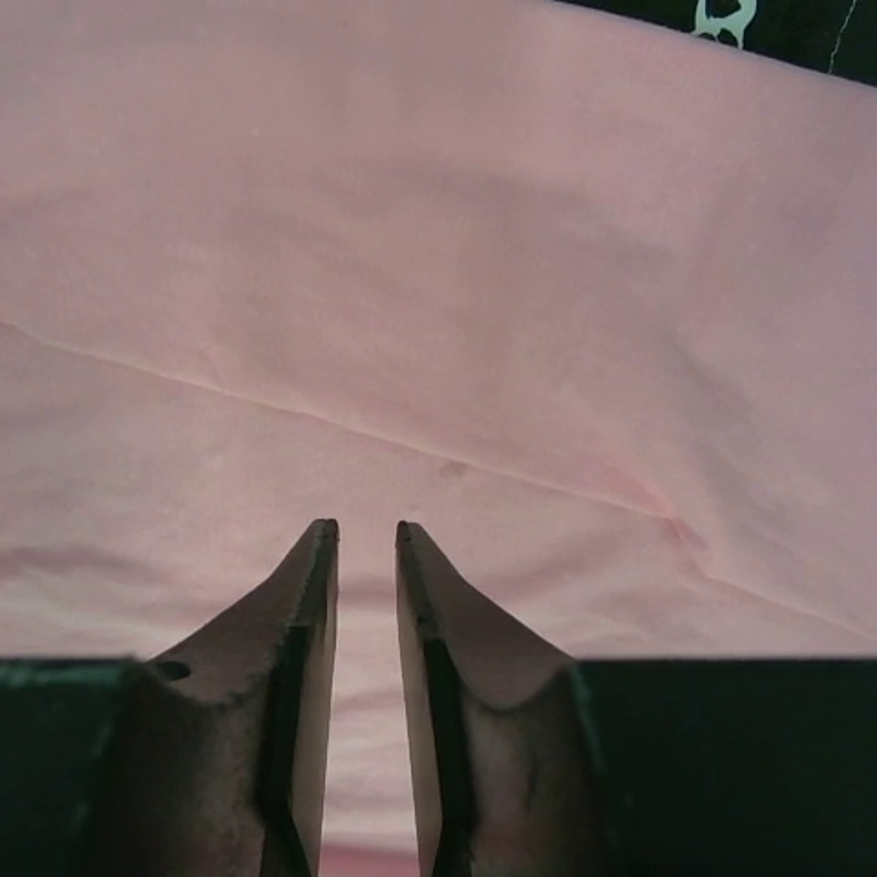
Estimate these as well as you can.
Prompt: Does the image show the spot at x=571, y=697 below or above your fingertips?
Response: Below.

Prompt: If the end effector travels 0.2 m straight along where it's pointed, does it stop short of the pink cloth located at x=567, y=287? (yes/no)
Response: No.

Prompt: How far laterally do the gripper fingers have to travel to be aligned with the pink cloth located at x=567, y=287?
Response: Right by 58 mm.

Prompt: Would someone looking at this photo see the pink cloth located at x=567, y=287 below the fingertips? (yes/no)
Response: No.

